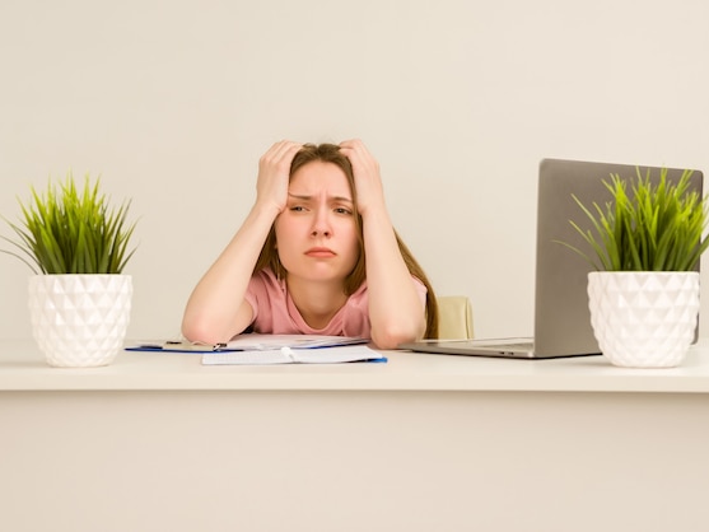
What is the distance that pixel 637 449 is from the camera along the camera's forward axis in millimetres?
1059

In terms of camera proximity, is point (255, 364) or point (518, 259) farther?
point (518, 259)

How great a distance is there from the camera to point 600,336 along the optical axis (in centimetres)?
119

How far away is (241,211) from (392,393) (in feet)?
7.88

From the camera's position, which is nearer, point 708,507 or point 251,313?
point 708,507

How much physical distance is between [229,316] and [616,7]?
2249mm

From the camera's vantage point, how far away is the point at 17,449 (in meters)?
1.07

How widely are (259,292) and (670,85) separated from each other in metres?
1.95

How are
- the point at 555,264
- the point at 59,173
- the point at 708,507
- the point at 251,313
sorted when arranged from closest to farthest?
the point at 708,507 < the point at 555,264 < the point at 251,313 < the point at 59,173

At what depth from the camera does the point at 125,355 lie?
1426mm

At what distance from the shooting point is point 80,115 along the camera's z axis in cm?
340

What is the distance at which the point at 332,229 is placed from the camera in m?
2.04

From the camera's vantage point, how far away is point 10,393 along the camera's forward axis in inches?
42.3

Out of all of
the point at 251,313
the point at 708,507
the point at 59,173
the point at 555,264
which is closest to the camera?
the point at 708,507

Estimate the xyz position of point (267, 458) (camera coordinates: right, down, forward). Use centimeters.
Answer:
(-10, 22, 107)

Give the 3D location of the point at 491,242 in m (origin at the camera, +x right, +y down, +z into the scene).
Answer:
(0.51, -0.09, 3.44)

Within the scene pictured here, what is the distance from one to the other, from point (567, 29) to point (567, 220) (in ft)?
7.71

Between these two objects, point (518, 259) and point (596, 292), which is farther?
point (518, 259)

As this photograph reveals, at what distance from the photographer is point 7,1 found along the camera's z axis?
341cm

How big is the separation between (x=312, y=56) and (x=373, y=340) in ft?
5.95

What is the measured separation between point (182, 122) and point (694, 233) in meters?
2.51

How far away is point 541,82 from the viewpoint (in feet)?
11.2

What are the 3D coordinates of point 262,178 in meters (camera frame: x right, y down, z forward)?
(-0.20, -0.19, 2.02)
